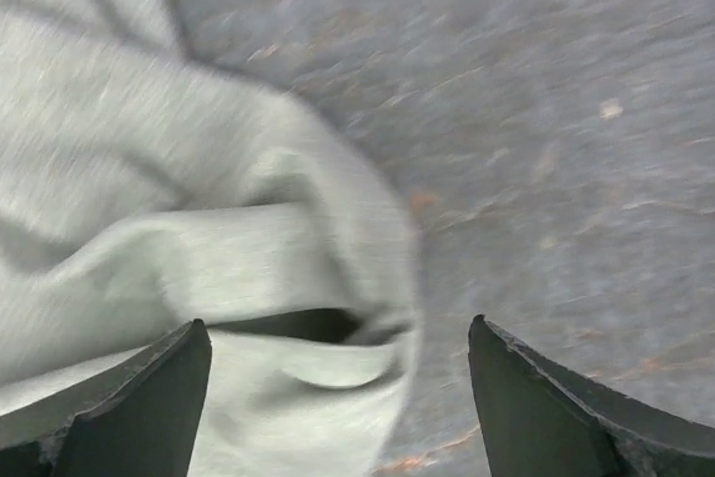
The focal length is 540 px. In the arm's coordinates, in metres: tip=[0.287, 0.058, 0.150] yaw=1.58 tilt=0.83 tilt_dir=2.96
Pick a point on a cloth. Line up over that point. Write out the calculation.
Cloth: at (84, 194)
Spot straight below the gripper: (295, 289)
Gap right in the image ≈ -0.100 m
Gap up in the image ≈ 0.047 m
Image right, in the arm's axes = (cos(yaw), sin(yaw)) = (cos(1.58), sin(1.58)) = (-0.009, 1.000)
Image up, in the arm's axes = (-sin(yaw), cos(yaw)) = (-1.000, -0.009)
Move = gap right · image right + gap up · image up = -0.100 · (-0.009, 1.000) + 0.047 · (-1.000, -0.009) = (-0.046, -0.100) m
New position = tip + move = (0.287, 0.058) + (-0.046, -0.100) = (0.241, -0.042) m
Length of the move = √((-0.046)² + (-0.100)²) = 0.110 m
Lined up before moving (within 0.02 m)? 0.110 ≥ 0.02, so no
